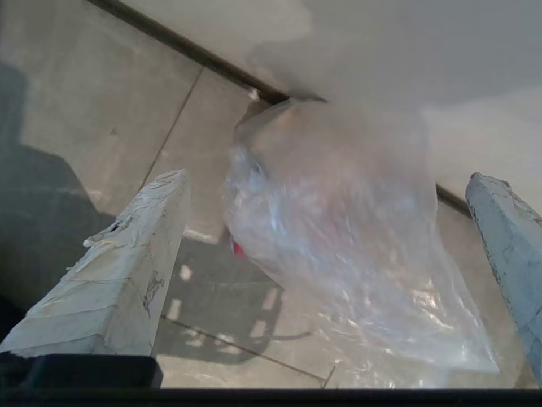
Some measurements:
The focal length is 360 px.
The bag near 345,237 has a depth from the camera of 33.4 cm.
Seen from the camera, the point at 210,155 lies at a depth of 56.0 cm.
The point at 2,301 is at a depth of 50.5 cm.
Looking through the camera, the point at 1,159 is about 52.1 cm away.
